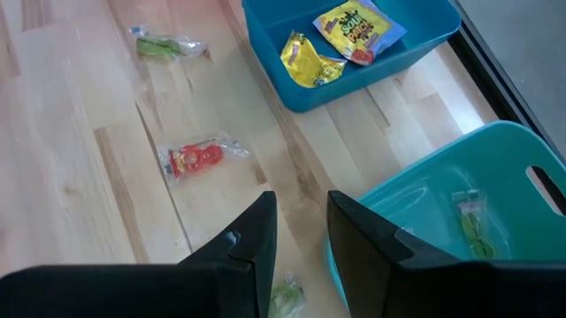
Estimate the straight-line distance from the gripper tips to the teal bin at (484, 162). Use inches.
It measures 9.6 inches.

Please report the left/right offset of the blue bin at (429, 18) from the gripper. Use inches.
Around 5.6 inches right.

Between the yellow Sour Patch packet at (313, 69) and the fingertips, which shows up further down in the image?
The fingertips are further down in the image.

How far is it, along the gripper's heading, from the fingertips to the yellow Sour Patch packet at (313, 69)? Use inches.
Approximately 8.3 inches.

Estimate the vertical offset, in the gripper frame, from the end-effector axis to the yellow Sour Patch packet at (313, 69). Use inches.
Move the gripper 1.5 inches up.

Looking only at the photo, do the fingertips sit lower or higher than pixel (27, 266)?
The fingertips are higher in the photo.

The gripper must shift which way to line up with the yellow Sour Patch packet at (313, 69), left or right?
My answer: right.

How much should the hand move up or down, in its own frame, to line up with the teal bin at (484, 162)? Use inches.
The gripper should go 1.7 inches down.

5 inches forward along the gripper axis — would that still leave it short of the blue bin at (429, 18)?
Yes.

